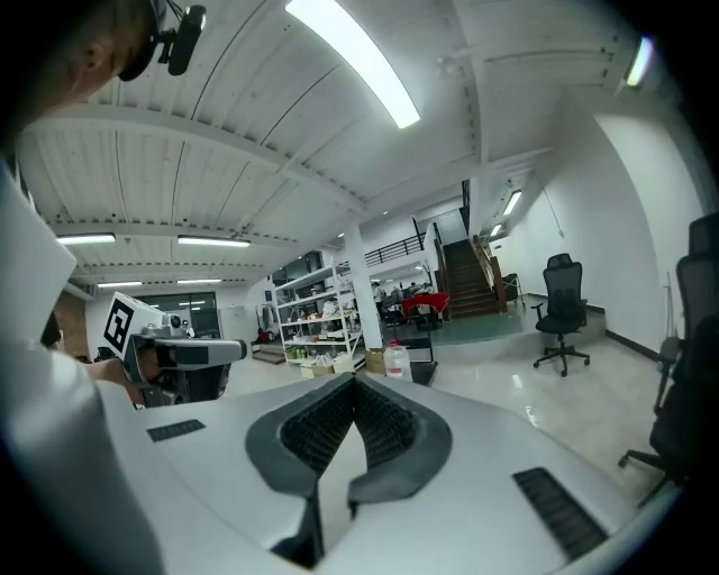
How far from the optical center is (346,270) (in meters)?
3.156

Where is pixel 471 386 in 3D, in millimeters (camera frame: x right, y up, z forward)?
(1255, -1039, 1505)

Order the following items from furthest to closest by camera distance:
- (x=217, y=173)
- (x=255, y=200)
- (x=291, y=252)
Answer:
(x=291, y=252)
(x=255, y=200)
(x=217, y=173)

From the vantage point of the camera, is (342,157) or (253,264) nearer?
(342,157)

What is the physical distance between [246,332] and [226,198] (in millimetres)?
5116

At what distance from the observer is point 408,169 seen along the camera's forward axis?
205.7cm

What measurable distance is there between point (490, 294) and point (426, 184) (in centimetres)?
328.3

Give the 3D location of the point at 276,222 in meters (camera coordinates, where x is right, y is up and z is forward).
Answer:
(-1.460, 1.270, 2.835)

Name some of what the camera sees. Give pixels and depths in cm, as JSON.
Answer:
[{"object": "jug", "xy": [396, 361], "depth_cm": 166.5}, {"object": "cart", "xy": [421, 372], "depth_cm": 189.0}]

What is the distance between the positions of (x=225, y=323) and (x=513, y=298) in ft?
27.664

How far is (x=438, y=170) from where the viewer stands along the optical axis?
2.060 meters

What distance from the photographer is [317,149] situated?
5.002 ft

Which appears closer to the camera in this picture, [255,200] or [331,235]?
[255,200]

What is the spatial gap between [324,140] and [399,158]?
3.316ft

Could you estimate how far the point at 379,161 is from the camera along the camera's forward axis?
6.105 ft

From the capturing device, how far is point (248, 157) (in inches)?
47.78

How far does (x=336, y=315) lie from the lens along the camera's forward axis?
2733mm

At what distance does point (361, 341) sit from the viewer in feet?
10.958
